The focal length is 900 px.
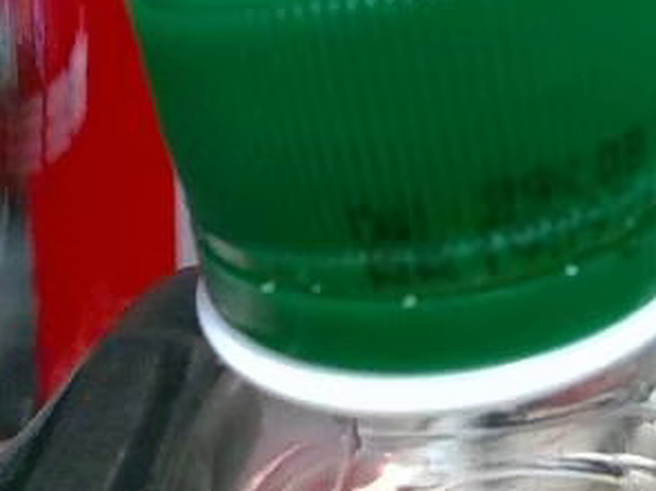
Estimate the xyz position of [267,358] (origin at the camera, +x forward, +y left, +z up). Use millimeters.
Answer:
(66, 4, -8)

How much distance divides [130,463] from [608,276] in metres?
0.035

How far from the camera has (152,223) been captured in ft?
1.236

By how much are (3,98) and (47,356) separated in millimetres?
111

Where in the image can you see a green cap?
(432, 85)

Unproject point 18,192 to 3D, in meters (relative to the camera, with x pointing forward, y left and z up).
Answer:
(0.389, 0.129, 0.023)

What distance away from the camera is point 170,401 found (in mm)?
66

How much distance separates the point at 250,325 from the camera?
66 millimetres

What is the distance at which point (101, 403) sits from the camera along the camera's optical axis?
0.066 m

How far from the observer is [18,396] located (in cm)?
49.4

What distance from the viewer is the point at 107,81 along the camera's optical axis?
0.367 meters

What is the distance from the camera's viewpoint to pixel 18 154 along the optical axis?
0.381 meters

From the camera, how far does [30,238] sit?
0.392 meters

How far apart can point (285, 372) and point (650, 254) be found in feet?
0.089
